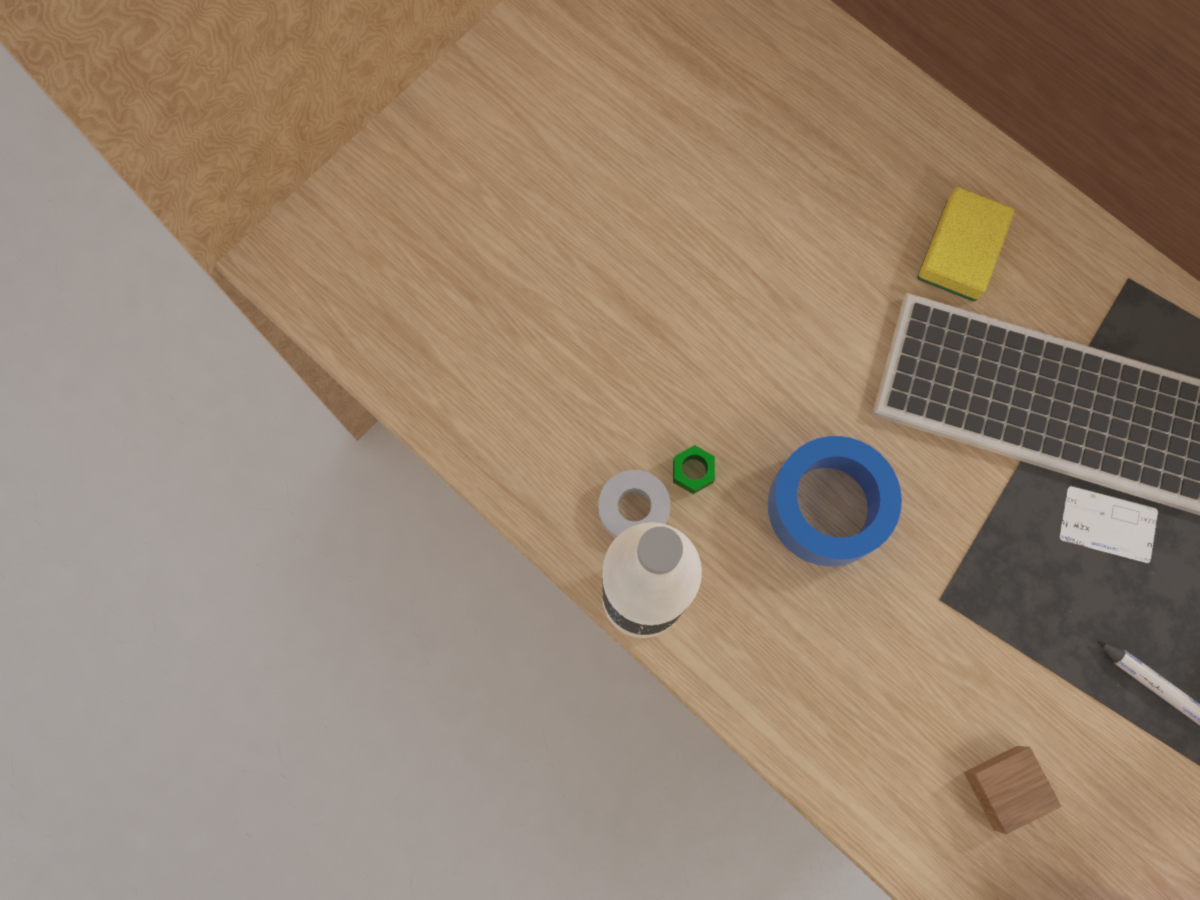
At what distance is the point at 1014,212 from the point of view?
3.471 ft

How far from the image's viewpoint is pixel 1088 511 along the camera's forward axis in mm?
1010

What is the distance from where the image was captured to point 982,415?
3.344 feet

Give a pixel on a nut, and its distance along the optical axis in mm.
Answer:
(694,455), 1009 mm

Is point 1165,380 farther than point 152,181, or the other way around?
point 1165,380

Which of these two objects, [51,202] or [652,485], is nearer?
[652,485]

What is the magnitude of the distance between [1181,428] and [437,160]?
784 millimetres

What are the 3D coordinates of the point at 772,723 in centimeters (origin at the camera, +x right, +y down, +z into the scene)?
(15.7, 25.0, 96.5)

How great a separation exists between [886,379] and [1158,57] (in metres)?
0.560

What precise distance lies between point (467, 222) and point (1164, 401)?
0.708 m

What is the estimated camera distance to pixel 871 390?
1.042m

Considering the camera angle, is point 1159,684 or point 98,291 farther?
point 98,291

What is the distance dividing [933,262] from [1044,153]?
562mm

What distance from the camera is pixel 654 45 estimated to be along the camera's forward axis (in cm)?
113.6

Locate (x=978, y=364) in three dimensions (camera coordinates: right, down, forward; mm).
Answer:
(369, -83, 1032)

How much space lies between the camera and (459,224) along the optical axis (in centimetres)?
108.5

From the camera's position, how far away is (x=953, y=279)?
40.96 inches

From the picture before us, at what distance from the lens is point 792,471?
97.3cm
